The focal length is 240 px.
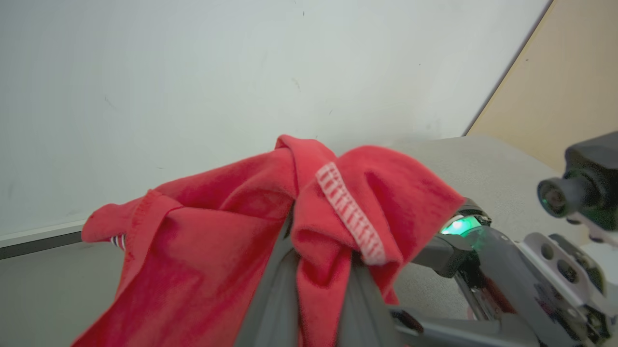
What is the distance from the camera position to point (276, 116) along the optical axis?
70.9 cm

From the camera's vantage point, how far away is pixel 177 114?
0.554m

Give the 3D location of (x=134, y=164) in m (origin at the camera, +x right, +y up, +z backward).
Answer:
(-0.425, 0.050, -0.566)

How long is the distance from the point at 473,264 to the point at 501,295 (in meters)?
0.021

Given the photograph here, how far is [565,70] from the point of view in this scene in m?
1.141

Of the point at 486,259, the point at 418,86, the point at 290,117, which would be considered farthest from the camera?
the point at 418,86

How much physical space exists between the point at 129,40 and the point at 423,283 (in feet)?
2.336

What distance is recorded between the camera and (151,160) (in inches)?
23.03

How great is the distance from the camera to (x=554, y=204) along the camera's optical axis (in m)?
0.104

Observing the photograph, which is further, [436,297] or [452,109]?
[452,109]

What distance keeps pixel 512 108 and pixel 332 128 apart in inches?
48.93

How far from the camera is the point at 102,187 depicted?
0.556 meters

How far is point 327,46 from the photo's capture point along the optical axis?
65.8 cm

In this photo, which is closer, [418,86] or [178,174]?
[178,174]

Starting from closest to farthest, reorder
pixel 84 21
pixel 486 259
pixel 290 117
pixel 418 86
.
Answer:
pixel 486 259 < pixel 84 21 < pixel 290 117 < pixel 418 86

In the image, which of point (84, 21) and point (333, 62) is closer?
point (84, 21)

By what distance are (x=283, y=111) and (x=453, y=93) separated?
999mm

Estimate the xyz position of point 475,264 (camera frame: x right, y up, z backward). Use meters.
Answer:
(0.100, -0.048, -0.139)

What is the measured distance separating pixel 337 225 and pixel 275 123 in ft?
2.266

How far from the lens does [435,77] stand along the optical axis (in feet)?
3.381

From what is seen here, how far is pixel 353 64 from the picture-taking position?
2.451 feet

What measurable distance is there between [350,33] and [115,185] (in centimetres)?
75.0

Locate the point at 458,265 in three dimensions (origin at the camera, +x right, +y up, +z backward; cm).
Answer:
(9.2, -5.0, -14.2)
